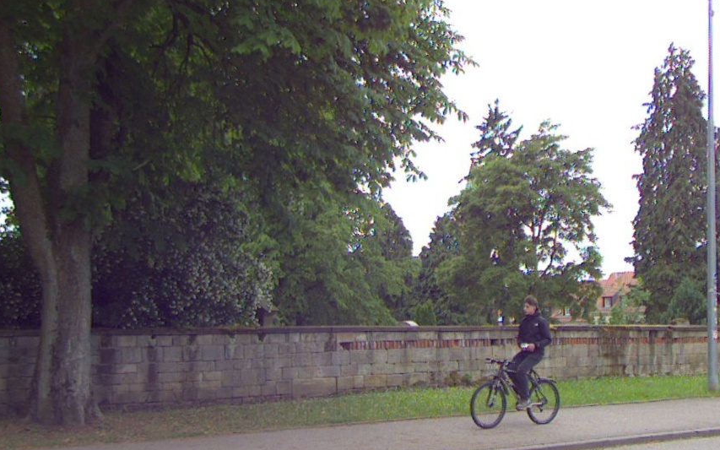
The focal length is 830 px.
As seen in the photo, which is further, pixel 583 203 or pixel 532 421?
pixel 583 203

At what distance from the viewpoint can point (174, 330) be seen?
47.5 ft

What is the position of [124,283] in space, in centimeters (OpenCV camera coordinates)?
(-418, 100, 1478)

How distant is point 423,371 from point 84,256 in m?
7.79

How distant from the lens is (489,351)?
18.4 meters

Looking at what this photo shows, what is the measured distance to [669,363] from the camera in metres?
21.9

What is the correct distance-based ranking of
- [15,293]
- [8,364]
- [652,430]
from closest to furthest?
[652,430] < [8,364] < [15,293]

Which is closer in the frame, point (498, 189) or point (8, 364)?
point (8, 364)

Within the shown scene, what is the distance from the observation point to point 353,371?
53.4 feet

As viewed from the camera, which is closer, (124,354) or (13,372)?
(13,372)

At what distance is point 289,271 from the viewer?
37.5m

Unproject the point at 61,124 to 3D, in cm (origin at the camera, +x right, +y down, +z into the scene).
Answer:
(-432, -138, 1219)

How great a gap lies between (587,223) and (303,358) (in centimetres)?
4276

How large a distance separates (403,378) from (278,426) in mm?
6070

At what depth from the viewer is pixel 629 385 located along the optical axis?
55.2 ft

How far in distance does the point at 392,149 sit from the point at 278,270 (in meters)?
21.5

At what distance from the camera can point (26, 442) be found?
395 inches

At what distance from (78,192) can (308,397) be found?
209 inches

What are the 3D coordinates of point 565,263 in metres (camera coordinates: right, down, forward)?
(15.22, 2.80, 61.36)

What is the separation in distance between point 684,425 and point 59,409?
29.6 feet

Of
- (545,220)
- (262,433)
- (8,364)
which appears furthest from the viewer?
(545,220)

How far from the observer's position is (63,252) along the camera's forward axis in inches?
468

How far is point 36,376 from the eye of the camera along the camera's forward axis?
11631mm
